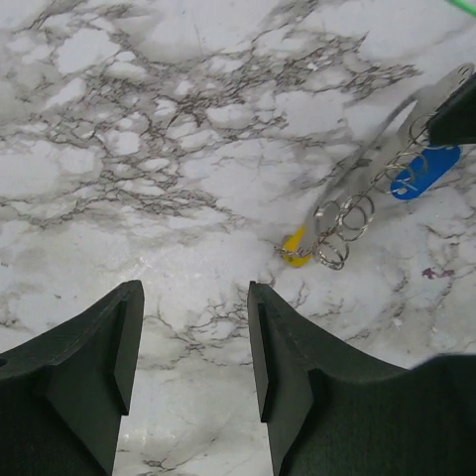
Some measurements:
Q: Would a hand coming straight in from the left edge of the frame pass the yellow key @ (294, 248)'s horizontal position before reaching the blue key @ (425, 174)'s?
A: yes
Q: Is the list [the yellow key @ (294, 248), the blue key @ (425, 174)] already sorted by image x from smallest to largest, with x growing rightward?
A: yes
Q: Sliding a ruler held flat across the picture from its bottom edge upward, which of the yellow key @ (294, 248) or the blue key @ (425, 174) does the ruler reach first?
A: the yellow key
